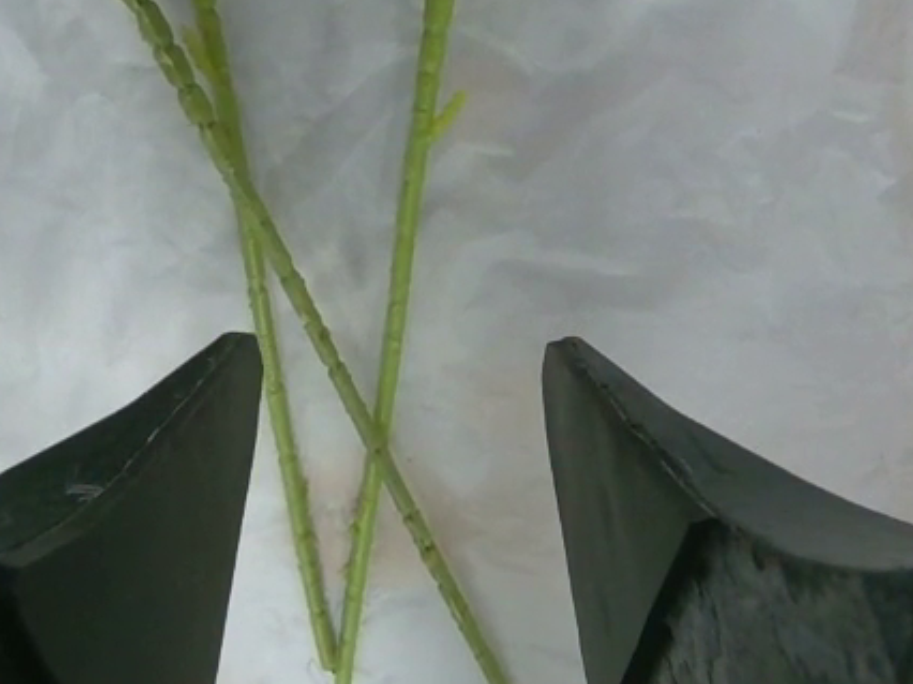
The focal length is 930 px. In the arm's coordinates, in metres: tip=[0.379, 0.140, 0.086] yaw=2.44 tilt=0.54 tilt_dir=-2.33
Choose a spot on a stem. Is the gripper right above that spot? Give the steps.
Stem: at (166, 35)
Going straight down, the gripper lands at: (391, 205)
Offset right in the image ≈ -0.050 m
Offset up in the image ≈ 0.042 m
Image right, in the arm's axes = (cos(yaw), sin(yaw)) = (cos(2.44), sin(2.44)) = (-0.764, 0.645)
Image up, in the arm's axes = (-sin(yaw), cos(yaw)) = (-0.645, -0.764)
Move = offset right * image right + offset up * image up = -0.050 * (-0.764, 0.645) + 0.042 * (-0.645, -0.764) = (0.011, -0.064) m
Target = tip + move = (0.379, 0.140) + (0.011, -0.064) = (0.390, 0.076) m
Distance to move = sqrt(0.011^2 + (-0.064)^2) = 0.065 m
Lined up (within 0.02 m)? 0.065 >= 0.02, so no
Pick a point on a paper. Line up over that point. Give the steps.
Paper: at (873, 153)
Going straight down, the gripper lands at: (391, 205)
Offset right in the image ≈ 0.119 m
Offset up in the image ≈ 0.011 m
Image right, in the arm's axes = (cos(yaw), sin(yaw)) = (cos(2.44), sin(2.44)) = (-0.764, 0.645)
Image up, in the arm's axes = (-sin(yaw), cos(yaw)) = (-0.645, -0.764)
Move = offset right * image right + offset up * image up = 0.119 * (-0.764, 0.645) + 0.011 * (-0.645, -0.764) = (-0.098, 0.068) m
Target = tip + move = (0.379, 0.140) + (-0.098, 0.068) = (0.281, 0.208) m
Distance to move = sqrt((-0.098)^2 + 0.068^2) = 0.119 m
Lined up before the move (within 0.02 m)? 0.119 >= 0.02, so no
